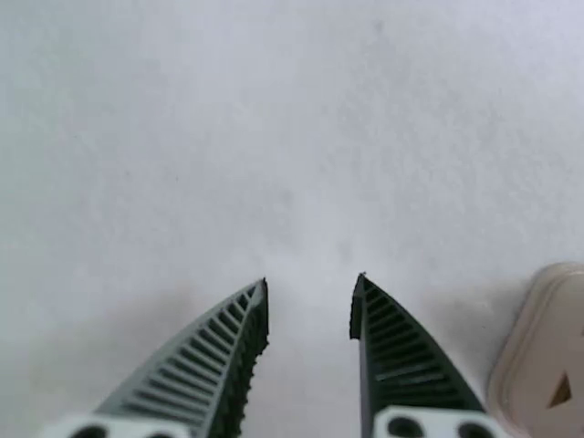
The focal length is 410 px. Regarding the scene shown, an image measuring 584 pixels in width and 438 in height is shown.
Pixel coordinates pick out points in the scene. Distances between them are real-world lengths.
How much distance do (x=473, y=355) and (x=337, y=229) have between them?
8.3 centimetres

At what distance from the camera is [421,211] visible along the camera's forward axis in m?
0.177

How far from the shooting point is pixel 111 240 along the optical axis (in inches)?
6.77

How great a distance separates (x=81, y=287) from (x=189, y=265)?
1.78 inches

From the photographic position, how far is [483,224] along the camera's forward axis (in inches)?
7.04

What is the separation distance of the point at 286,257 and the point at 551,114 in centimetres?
13.0

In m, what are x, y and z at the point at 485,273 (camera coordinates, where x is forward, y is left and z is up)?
(0.180, -0.085, -0.024)

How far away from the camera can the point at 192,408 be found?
0.269 ft

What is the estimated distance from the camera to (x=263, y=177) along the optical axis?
171 millimetres

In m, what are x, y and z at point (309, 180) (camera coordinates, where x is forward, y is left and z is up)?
(0.172, -0.008, 0.016)

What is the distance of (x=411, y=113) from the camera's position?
0.577 feet

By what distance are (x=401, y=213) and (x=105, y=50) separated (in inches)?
5.64

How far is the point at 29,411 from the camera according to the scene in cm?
17.0

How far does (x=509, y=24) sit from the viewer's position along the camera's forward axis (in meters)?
0.176

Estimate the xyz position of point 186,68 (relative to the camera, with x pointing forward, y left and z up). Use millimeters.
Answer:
(173, 44, 62)

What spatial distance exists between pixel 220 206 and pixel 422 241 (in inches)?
3.45

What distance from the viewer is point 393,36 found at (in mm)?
175

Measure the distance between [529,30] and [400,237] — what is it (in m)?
0.105
